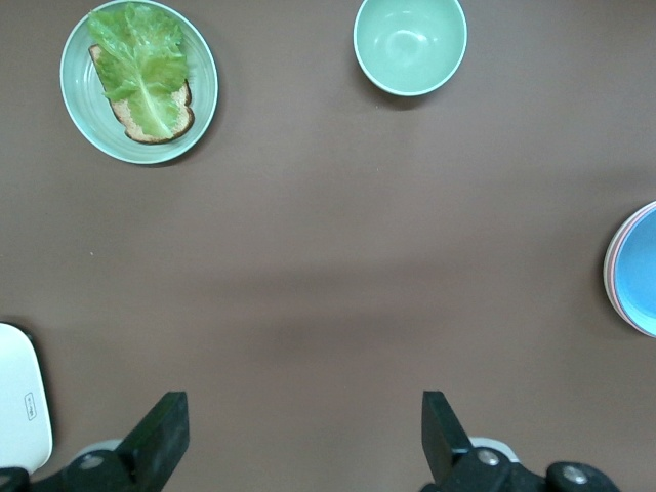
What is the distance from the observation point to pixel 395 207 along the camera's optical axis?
548 mm

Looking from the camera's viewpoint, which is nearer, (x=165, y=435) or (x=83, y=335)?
(x=165, y=435)

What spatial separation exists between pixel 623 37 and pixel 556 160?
0.568 ft

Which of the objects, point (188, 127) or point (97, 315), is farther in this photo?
point (97, 315)

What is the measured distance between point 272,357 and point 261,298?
89 mm

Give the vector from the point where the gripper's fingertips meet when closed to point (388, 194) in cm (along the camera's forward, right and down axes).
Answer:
(38.1, 8.9, -13.9)

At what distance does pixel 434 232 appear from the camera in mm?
554

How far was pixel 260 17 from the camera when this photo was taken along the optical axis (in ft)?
1.674

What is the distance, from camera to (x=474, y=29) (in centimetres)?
51.3

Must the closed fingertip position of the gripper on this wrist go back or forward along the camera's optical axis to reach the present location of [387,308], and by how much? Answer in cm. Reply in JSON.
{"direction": "forward", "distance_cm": 40.6}

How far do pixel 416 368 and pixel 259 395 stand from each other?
236mm

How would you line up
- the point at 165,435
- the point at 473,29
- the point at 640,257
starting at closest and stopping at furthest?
the point at 165,435 → the point at 473,29 → the point at 640,257

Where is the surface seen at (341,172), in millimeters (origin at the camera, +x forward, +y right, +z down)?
(541, 14, -106)

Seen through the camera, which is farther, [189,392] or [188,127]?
[189,392]

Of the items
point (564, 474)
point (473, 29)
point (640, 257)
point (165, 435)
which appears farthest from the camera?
point (640, 257)

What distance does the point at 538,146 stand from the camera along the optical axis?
1.759 ft

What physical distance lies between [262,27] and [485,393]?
602mm

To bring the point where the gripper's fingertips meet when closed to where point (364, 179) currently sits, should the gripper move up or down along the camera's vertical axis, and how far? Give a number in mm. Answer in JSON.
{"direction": "up", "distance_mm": 158}

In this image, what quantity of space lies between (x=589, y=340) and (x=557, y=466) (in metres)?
0.585

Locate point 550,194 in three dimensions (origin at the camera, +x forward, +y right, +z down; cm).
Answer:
(54.7, 30.4, -7.8)

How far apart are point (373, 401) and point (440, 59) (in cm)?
48.1

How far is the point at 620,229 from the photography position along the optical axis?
531 mm

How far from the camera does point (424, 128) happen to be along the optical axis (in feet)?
1.747

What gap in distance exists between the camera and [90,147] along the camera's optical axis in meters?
0.535

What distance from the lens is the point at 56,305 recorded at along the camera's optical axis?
57.0 centimetres

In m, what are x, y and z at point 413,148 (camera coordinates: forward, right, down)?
(0.536, 0.111, -0.138)

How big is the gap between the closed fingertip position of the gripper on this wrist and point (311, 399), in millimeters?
457
